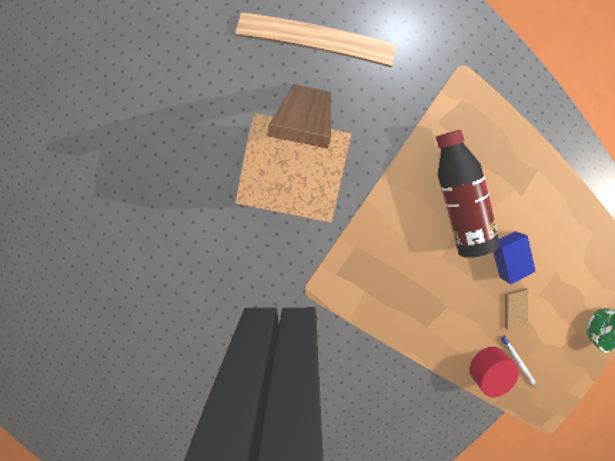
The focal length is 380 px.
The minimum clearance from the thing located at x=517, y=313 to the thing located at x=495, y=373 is 2.9 cm.
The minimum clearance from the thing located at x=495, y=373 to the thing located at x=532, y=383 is 0.6 cm.
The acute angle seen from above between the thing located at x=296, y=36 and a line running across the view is 12°.
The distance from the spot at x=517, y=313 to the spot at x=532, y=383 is 13.3 cm.
